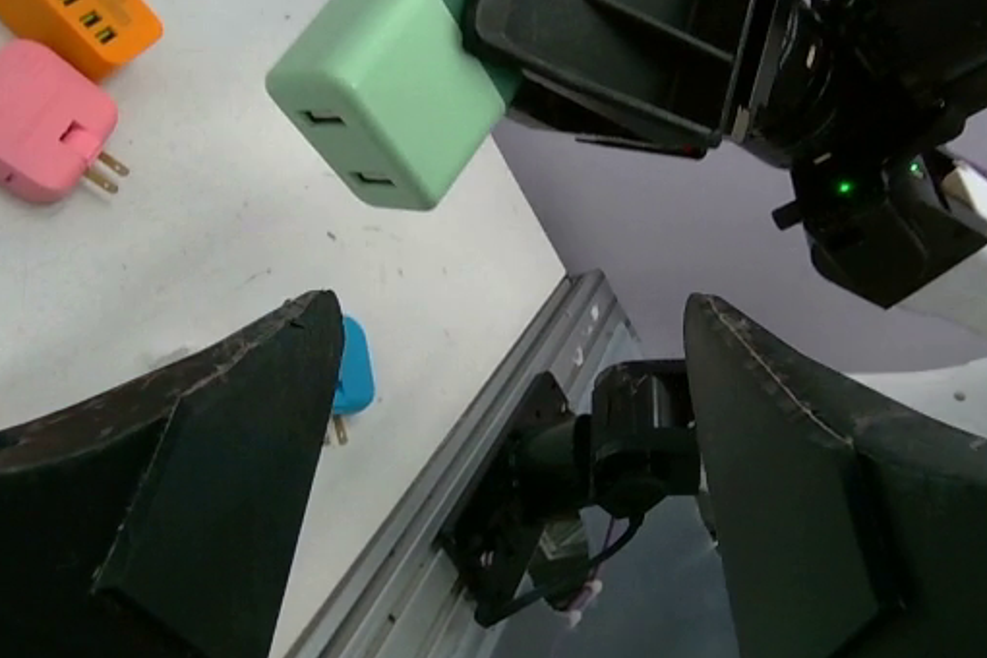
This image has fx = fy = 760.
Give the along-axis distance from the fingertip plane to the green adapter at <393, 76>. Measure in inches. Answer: 1.3 inches along the approach axis.
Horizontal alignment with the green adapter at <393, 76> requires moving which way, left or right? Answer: Left, that's it.
